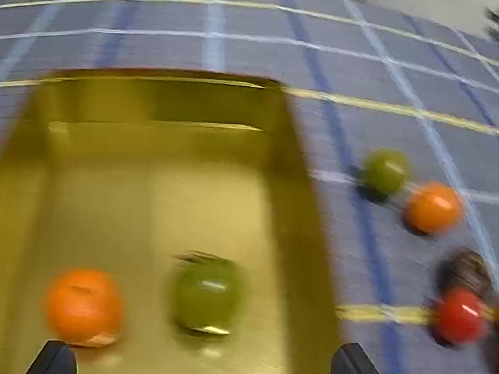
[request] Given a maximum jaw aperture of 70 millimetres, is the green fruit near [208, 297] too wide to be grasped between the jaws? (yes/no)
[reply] no
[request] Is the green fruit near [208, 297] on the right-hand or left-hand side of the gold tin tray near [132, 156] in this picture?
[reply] right
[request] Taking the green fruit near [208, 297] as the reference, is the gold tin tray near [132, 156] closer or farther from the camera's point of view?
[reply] farther
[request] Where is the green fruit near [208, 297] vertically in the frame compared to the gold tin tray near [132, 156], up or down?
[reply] down
